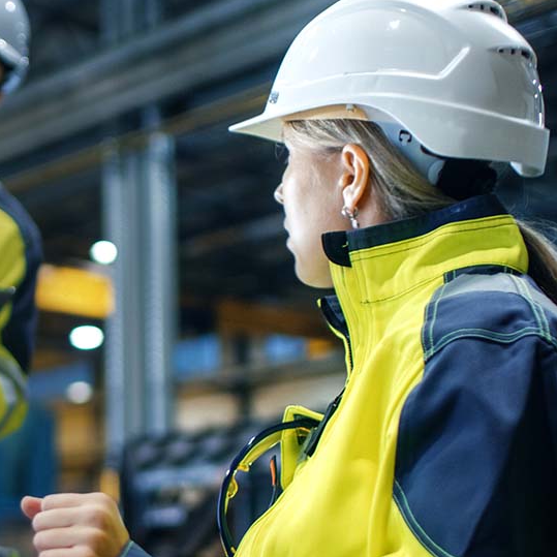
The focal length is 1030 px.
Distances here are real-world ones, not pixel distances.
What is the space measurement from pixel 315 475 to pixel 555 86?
24.3 ft

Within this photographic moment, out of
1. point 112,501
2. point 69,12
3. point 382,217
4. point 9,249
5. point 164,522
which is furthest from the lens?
point 69,12

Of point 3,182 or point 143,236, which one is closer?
point 143,236

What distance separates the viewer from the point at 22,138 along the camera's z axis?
24.5 feet

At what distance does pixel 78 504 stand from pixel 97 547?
56mm

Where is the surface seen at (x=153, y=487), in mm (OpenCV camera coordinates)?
(-622, 1038, 5125)

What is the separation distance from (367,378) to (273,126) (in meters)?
0.63

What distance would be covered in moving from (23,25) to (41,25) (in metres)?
6.84

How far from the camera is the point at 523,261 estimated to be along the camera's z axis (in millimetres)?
1285

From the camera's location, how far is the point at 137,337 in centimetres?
657

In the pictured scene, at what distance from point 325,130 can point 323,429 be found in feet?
1.36

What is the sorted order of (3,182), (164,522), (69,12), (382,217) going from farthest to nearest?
1. (69,12)
2. (3,182)
3. (164,522)
4. (382,217)

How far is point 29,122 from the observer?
7.37m

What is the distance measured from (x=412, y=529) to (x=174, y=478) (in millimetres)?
4012

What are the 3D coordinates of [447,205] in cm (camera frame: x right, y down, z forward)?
(22, -10, 134)

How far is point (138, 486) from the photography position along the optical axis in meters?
5.16

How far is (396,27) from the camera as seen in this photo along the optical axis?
1.38m

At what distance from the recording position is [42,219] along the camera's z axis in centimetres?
1384

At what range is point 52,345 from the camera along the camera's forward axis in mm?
18628

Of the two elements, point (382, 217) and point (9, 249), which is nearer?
point (382, 217)

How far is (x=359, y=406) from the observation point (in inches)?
46.7

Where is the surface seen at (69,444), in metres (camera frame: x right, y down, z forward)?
(-3.95, 3.15, 19.51)

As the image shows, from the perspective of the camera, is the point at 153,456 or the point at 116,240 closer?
the point at 153,456
